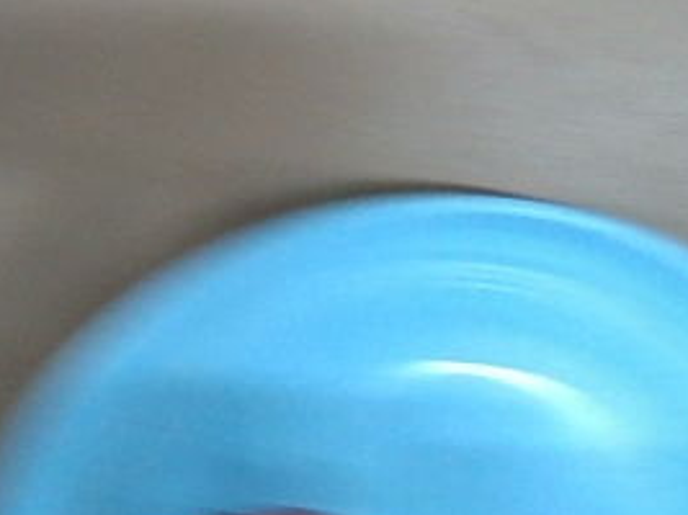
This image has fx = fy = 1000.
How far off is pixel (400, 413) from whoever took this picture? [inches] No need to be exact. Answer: 8 in
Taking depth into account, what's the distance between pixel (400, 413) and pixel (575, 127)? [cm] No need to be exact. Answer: 7 cm
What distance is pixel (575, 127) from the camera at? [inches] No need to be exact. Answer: 8 in
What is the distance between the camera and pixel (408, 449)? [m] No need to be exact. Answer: 0.21 m
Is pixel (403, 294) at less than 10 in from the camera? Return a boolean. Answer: True
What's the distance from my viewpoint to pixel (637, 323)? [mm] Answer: 203 mm
